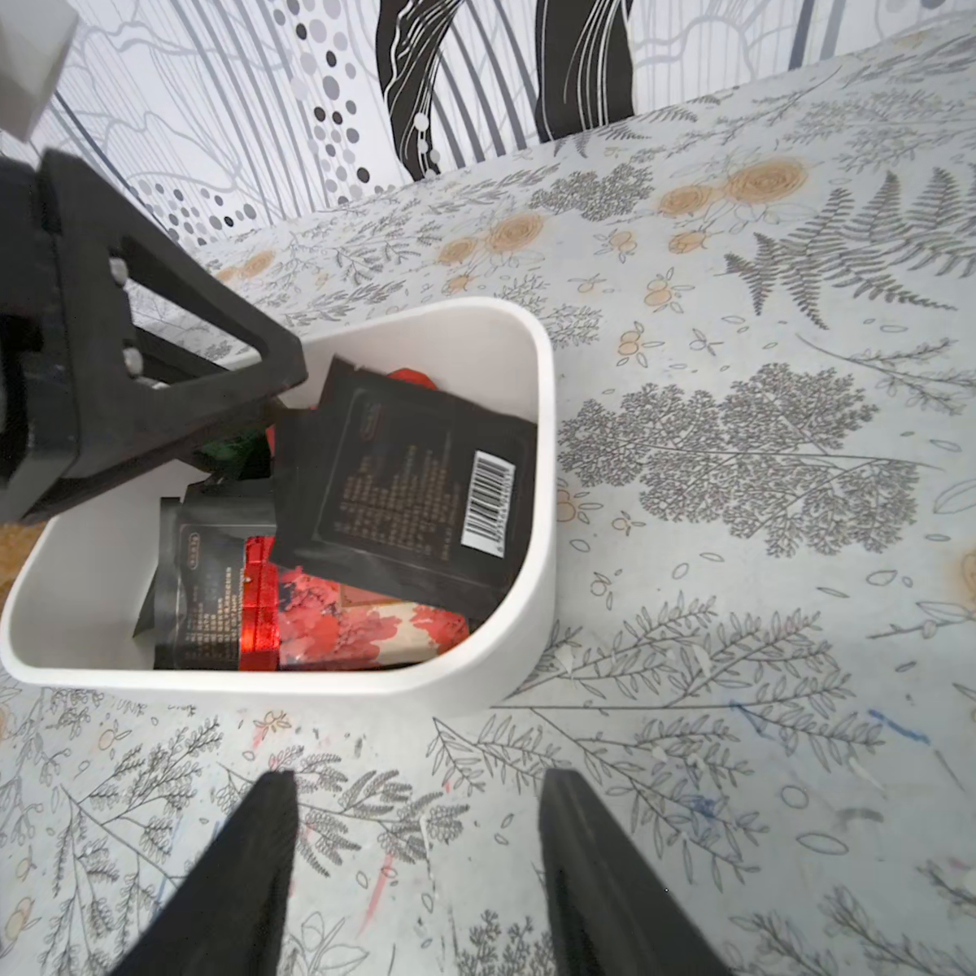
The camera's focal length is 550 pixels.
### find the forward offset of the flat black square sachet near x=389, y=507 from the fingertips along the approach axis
4.2 in

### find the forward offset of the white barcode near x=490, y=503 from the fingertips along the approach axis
4.3 in

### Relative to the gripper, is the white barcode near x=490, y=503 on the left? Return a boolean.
False

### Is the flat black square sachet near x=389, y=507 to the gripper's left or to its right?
Left

